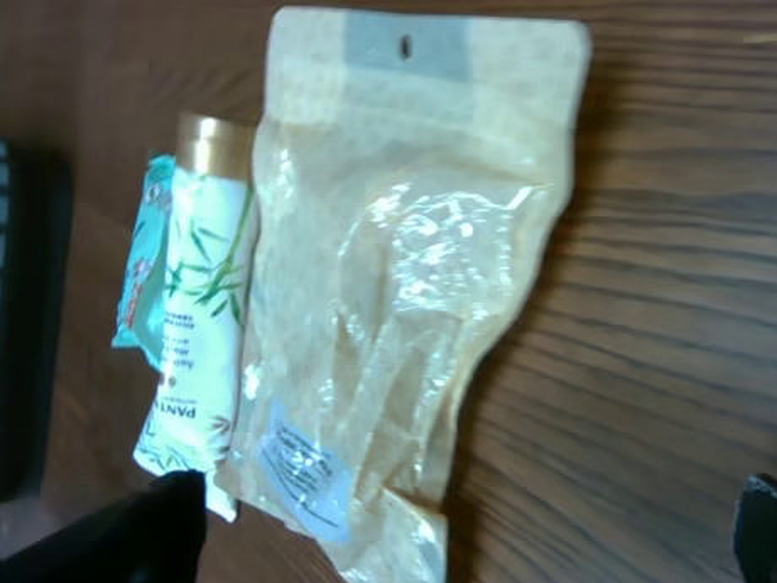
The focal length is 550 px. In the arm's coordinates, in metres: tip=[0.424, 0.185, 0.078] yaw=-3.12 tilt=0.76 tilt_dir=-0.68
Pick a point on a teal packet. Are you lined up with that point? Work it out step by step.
Teal packet: at (141, 311)
Where the gripper would land if lowered straight down: (639, 425)
Offset right in the picture ≈ -0.257 m
Offset up in the picture ≈ 0.036 m
Picture right, in the arm's axes = (cos(yaw), sin(yaw)) = (cos(-3.12), sin(-3.12)) = (-1.000, -0.022)
Picture up, in the arm's axes = (-sin(yaw), cos(yaw)) = (0.022, -1.000)
Move = offset right × picture right + offset up × picture up = -0.257 × (-1.000, -0.022) + 0.036 × (0.022, -1.000) = (0.258, -0.030) m
New position = tip + move = (0.424, 0.185) + (0.258, -0.030) = (0.682, 0.155) m
Length of the move = √(0.258² + (-0.030)²) = 0.260 m
Lined up (within 0.02 m)? 0.260 ≥ 0.02, so no
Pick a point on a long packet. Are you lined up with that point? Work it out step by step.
Long packet: at (411, 163)
Where the gripper would land if lowered straight down: (639, 425)
Offset right in the picture ≈ -0.073 m
Offset up in the picture ≈ 0.088 m
Picture right, in the arm's axes = (cos(yaw), sin(yaw)) = (cos(-3.12), sin(-3.12)) = (-1.000, -0.022)
Picture up, in the arm's axes = (-sin(yaw), cos(yaw)) = (0.022, -1.000)
Move = offset right × picture right + offset up × picture up = -0.073 × (-1.000, -0.022) + 0.088 × (0.022, -1.000) = (0.075, -0.086) m
New position = tip + move = (0.424, 0.185) + (0.075, -0.086) = (0.499, 0.099) m
Length of the move = √(0.075² + (-0.086)²) = 0.114 m
Lined up (within 0.02 m)? 0.114 ≥ 0.02, so no
